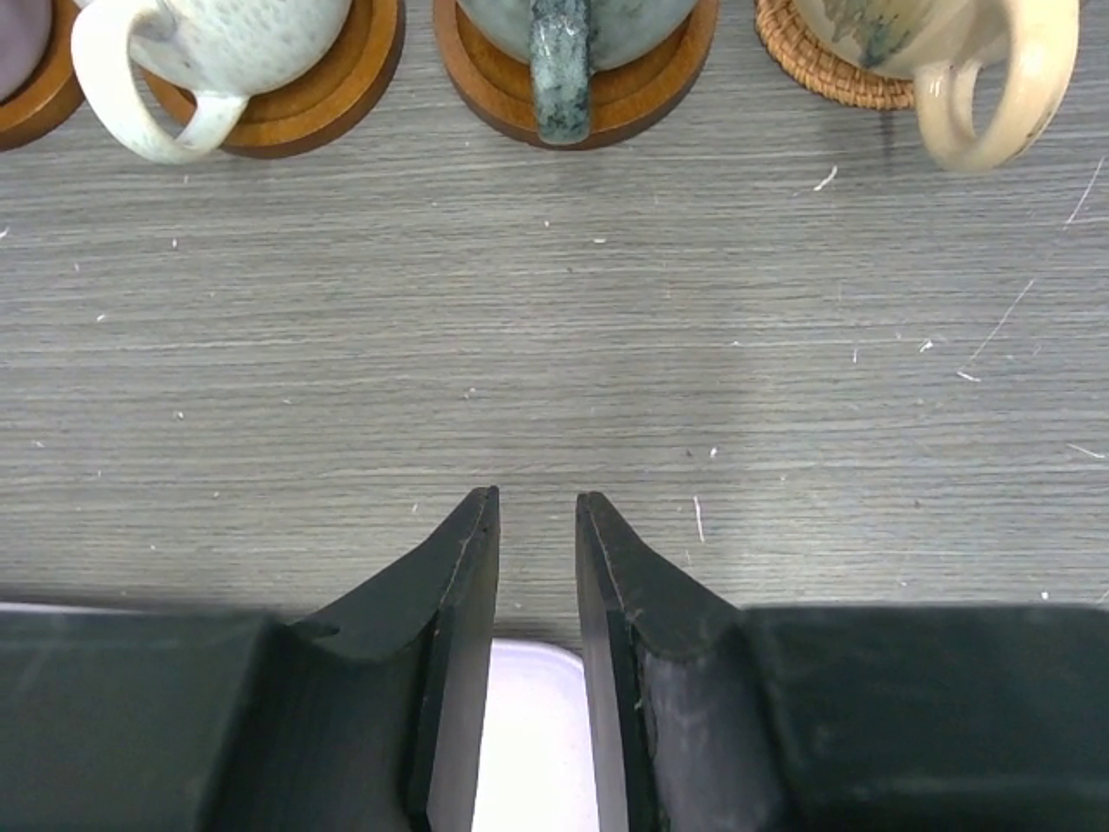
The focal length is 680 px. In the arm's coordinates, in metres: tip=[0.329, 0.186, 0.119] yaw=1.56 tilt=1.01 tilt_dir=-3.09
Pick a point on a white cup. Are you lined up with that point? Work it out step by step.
White cup: at (226, 51)
Going straight down, the gripper lands at: (567, 510)
Gap right in the image ≈ -0.108 m
Gap up in the image ≈ 0.149 m
Image right, in the arm's axes = (cos(yaw), sin(yaw)) = (cos(1.56), sin(1.56)) = (0.011, 1.000)
Image up, in the arm's axes = (-sin(yaw), cos(yaw)) = (-1.000, 0.011)
Move = gap right · image right + gap up · image up = -0.108 · (0.011, 1.000) + 0.149 · (-1.000, 0.011) = (-0.150, -0.106) m
New position = tip + move = (0.329, 0.186) + (-0.150, -0.106) = (0.179, 0.080) m
Length of the move = √((-0.150)² + (-0.106)²) = 0.184 m
Lined up (within 0.02 m)? 0.184 ≥ 0.02, so no
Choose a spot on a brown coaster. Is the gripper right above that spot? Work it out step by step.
Brown coaster: at (636, 94)
Going straight down, the gripper lands at: (567, 510)
Gap right in the image ≈ 0.027 m
Gap up in the image ≈ 0.153 m
Image right, in the arm's axes = (cos(yaw), sin(yaw)) = (cos(1.56), sin(1.56)) = (0.011, 1.000)
Image up, in the arm's axes = (-sin(yaw), cos(yaw)) = (-1.000, 0.011)
Move = gap right · image right + gap up · image up = 0.027 · (0.011, 1.000) + 0.153 · (-1.000, 0.011) = (-0.153, 0.029) m
New position = tip + move = (0.329, 0.186) + (-0.153, 0.029) = (0.176, 0.215) m
Length of the move = √((-0.153)² + 0.029²) = 0.156 m
Lined up (within 0.02 m)? 0.156 ≥ 0.02, so no
